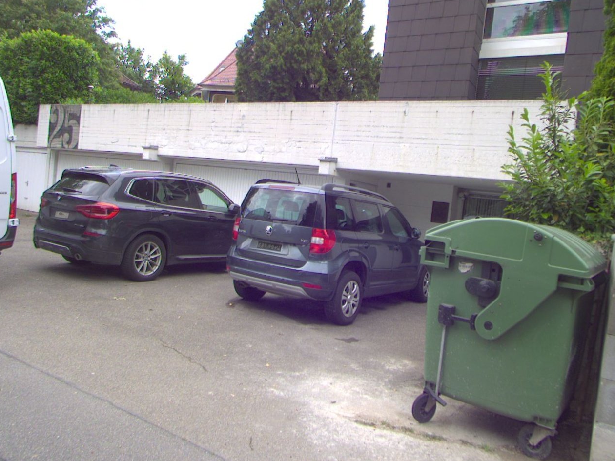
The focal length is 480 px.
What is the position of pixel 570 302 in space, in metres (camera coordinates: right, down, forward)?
(1.57, 0.41, 2.86)

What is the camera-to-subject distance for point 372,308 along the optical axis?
724cm

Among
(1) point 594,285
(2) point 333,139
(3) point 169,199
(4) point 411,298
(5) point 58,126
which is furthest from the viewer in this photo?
(5) point 58,126

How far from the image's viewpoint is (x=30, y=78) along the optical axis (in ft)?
52.1

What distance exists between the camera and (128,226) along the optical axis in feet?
22.8

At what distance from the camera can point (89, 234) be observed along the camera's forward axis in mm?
6731

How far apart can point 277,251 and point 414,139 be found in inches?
170

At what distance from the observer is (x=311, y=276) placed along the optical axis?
559 centimetres

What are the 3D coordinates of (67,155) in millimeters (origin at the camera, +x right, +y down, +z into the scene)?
(-7867, -2351, 15805)

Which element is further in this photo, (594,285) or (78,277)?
(78,277)

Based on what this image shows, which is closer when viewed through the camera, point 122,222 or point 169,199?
point 122,222

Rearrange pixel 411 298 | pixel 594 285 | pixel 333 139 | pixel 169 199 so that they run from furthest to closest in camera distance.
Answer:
pixel 333 139
pixel 411 298
pixel 169 199
pixel 594 285

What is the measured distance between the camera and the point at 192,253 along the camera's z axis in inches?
315

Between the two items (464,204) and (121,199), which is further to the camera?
(464,204)

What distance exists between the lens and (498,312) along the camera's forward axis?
118 inches

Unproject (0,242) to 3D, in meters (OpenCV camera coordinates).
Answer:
(-3.79, 0.14, 5.99)

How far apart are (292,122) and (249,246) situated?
4942 millimetres

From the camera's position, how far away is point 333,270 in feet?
18.4

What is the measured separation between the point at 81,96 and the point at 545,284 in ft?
55.3

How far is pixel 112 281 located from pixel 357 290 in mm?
3642

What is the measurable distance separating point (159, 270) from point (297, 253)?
2.79 meters

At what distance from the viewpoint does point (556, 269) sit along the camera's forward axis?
281 cm

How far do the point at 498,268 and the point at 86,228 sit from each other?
18.6 feet
